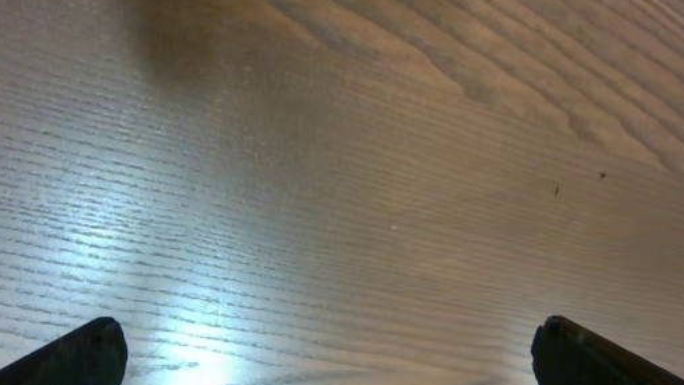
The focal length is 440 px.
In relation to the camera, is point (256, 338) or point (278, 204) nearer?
point (278, 204)

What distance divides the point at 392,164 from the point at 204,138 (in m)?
0.101

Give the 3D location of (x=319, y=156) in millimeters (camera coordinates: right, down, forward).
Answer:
(-12, -19, 227)

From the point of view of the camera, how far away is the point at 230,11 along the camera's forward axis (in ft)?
0.628

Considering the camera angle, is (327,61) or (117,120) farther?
(327,61)

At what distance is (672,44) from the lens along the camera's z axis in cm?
28.4

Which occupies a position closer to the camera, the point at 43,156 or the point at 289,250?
the point at 43,156

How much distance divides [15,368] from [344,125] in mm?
178

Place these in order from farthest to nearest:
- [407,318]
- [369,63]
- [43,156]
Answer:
[407,318] > [369,63] > [43,156]

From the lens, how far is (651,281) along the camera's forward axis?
35.4cm

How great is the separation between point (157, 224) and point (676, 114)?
0.345 metres

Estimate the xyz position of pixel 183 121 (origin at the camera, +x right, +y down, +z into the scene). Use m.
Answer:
(-0.074, -0.033, 0.199)

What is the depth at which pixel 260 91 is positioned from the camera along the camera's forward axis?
0.207 meters

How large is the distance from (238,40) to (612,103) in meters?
0.239

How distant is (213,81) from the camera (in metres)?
0.198

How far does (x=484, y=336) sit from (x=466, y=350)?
17mm

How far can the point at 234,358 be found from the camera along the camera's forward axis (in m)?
0.248

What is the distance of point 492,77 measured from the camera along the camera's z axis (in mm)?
247

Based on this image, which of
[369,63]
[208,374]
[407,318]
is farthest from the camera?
[407,318]

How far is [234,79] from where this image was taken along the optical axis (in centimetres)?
20.1

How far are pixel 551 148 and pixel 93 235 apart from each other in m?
0.266

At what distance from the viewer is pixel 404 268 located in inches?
10.55

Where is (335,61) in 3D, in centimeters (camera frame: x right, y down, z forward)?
(-0.3, -6.5, 21.4)
